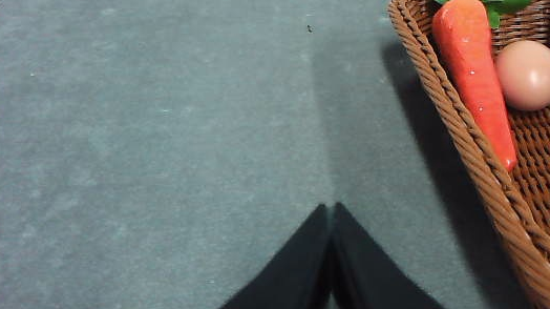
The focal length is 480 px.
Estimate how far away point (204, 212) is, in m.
0.281
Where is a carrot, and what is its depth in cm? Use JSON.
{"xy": [462, 33], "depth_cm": 33.2}
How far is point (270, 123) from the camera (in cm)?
35.1
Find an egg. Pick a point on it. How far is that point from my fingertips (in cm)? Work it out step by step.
Where the fingertips would meet: pixel (335, 216), depth: about 12.3 cm
Egg: pixel (527, 66), depth: about 32.0 cm
Forward = object depth - fingertip depth = 32.0 - 12.3 = 19.7 cm
Right of the fingertips: about 13.0 cm
Down from the fingertips: about -5.3 cm
Total distance = sqrt(forward^2 + right^2 + down^2) = sqrt(19.7^2 + 13.0^2 + (-5.3)^2) = 24.2 cm
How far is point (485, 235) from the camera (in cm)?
26.4
